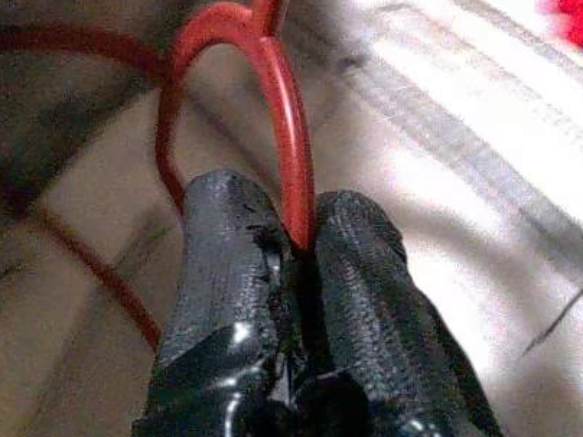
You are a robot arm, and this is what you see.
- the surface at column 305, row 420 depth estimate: 6.3 cm
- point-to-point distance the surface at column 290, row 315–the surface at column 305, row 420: 1.1 cm
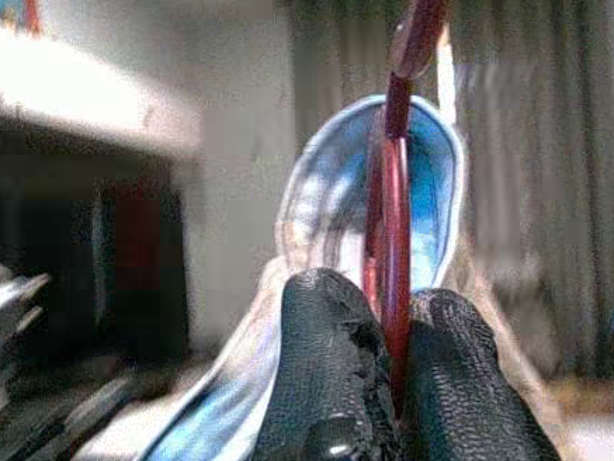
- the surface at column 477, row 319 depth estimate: 8.4 cm
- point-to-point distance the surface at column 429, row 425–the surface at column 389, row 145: 4.9 cm
